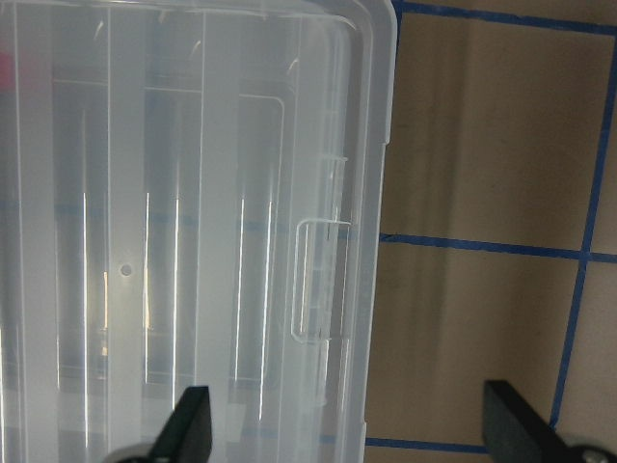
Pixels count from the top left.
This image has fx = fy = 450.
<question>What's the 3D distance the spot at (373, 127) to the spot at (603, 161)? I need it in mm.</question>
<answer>322</answer>
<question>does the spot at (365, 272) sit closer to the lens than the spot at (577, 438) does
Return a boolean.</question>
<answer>True</answer>
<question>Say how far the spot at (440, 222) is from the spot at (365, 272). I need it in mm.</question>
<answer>196</answer>
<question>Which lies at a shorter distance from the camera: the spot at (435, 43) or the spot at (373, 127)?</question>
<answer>spot at (373, 127)</answer>
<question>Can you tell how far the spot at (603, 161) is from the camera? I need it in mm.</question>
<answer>478</answer>
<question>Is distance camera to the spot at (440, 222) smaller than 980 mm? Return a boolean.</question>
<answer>True</answer>
